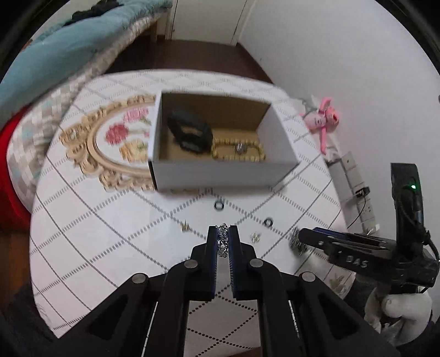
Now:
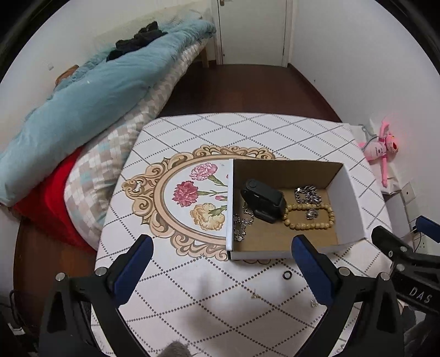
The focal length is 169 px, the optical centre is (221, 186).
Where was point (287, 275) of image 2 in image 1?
[219, 205]
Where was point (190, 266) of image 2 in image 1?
[117, 201]
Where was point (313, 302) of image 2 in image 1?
[254, 236]
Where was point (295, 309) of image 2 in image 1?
hidden
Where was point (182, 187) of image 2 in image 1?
[114, 129]
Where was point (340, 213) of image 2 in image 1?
[269, 150]
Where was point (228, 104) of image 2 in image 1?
hidden
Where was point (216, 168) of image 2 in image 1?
[148, 112]
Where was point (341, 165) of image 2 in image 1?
[269, 105]
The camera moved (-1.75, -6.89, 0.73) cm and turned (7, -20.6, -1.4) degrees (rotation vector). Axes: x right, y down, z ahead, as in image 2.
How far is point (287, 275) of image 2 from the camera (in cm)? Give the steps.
Match in image 1: (219, 205)
Lens distortion: too large to triangulate
Estimated depth ~ 19.6 cm
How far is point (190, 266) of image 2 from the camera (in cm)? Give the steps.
Match in image 1: (117, 201)
Lens distortion: too large to triangulate
Estimated depth ~ 21.2 cm
